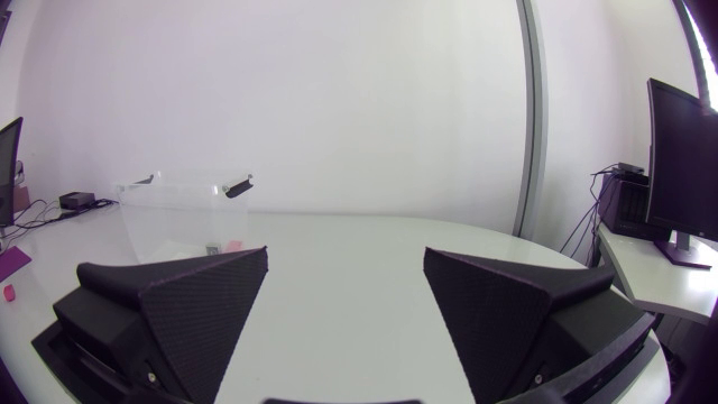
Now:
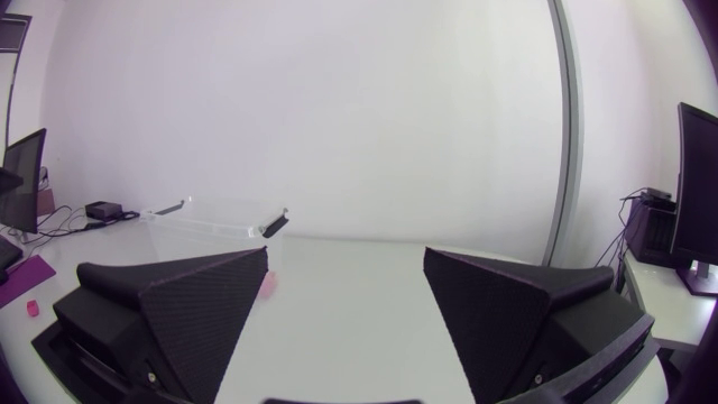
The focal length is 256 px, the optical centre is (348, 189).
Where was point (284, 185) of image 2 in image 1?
[250, 161]
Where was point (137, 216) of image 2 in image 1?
[109, 203]
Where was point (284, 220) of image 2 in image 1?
[248, 185]
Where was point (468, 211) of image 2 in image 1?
[433, 183]
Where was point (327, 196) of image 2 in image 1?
[292, 170]
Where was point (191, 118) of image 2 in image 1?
[161, 99]
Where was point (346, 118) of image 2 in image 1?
[310, 93]
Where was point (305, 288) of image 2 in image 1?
[271, 256]
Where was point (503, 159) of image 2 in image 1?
[467, 133]
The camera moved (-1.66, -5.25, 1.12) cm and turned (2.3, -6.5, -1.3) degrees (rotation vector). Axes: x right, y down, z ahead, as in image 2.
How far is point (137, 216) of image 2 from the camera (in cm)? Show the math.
In image 1: (109, 203)
Lens distortion: too large to triangulate
Depth: about 84.5 cm
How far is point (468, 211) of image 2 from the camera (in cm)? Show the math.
In image 1: (433, 183)
Lens distortion: too large to triangulate
Depth: about 77.4 cm
